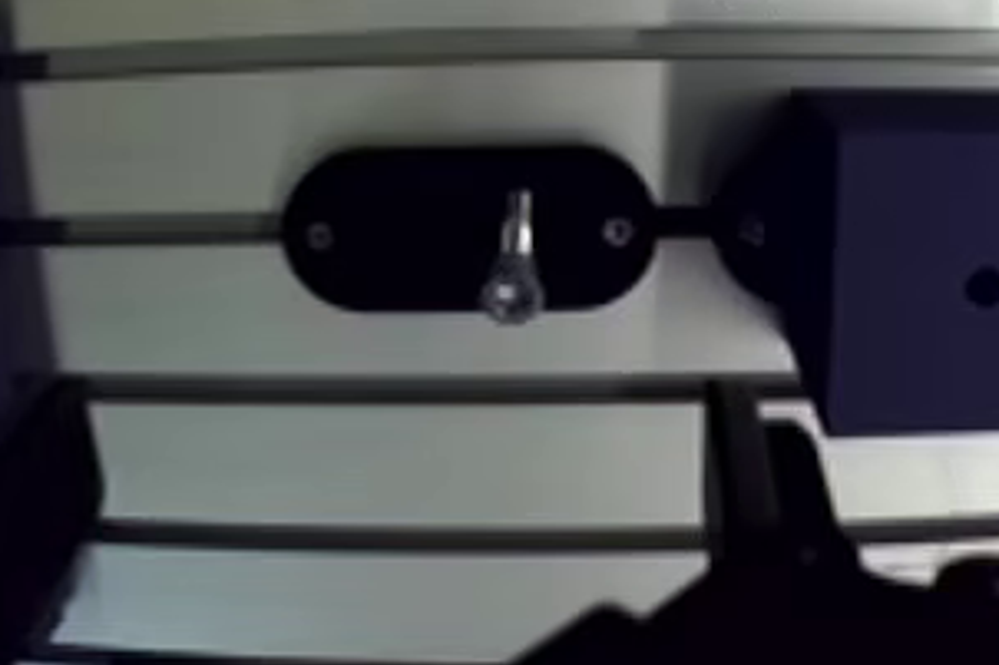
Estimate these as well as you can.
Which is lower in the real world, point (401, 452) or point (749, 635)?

point (401, 452)

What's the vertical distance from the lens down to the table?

34.7 centimetres

